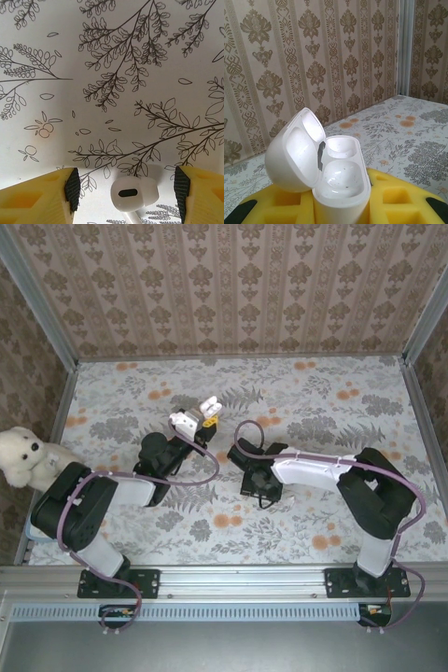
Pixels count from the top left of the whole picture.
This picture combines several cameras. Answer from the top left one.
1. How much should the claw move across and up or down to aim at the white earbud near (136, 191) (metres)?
right by 0.004 m; down by 0.006 m
